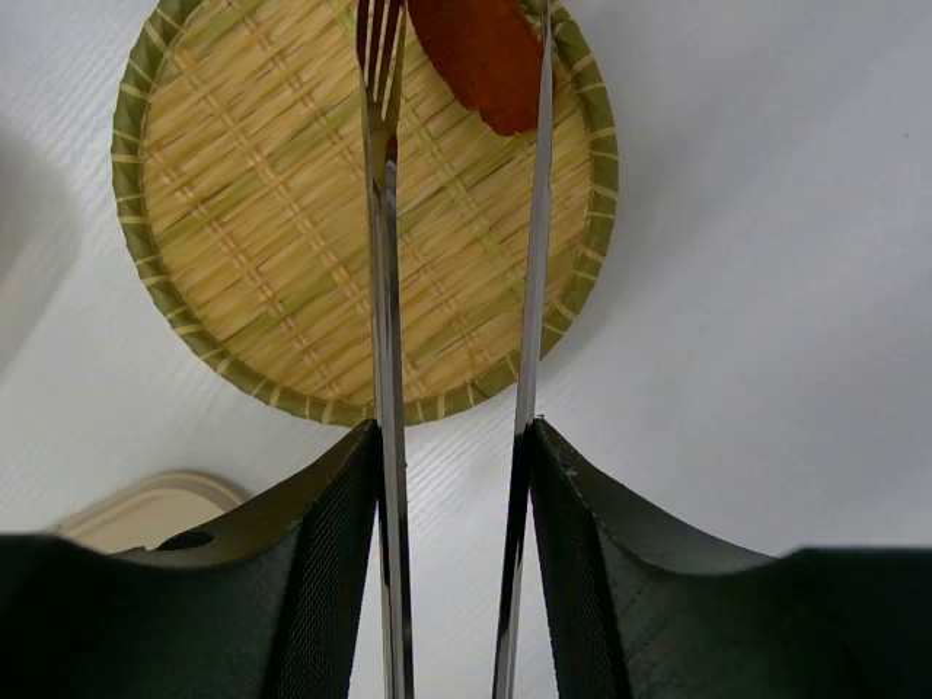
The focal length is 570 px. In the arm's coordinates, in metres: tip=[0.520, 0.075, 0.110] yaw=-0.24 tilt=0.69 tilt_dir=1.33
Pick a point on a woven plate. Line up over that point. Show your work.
Woven plate: pixel (238, 141)
Where the gripper would land: (453, 373)
Offset right in the image ≈ -0.079 m
Offset up in the image ≈ 0.085 m
Image right, in the arm's axes = (cos(yaw), sin(yaw)) = (cos(-0.24), sin(-0.24)) = (0.971, -0.238)
Image up, in the arm's axes = (-sin(yaw), cos(yaw)) = (0.238, 0.971)
Move = offset right * image right + offset up * image up = -0.079 * (0.971, -0.238) + 0.085 * (0.238, 0.971) = (-0.056, 0.101) m
New position = tip + move = (0.520, 0.075) + (-0.056, 0.101) = (0.464, 0.176) m
Distance to move = sqrt((-0.056)^2 + 0.101^2) = 0.115 m
Lined up before the move (within 0.02 m)? 0.115 >= 0.02, so no
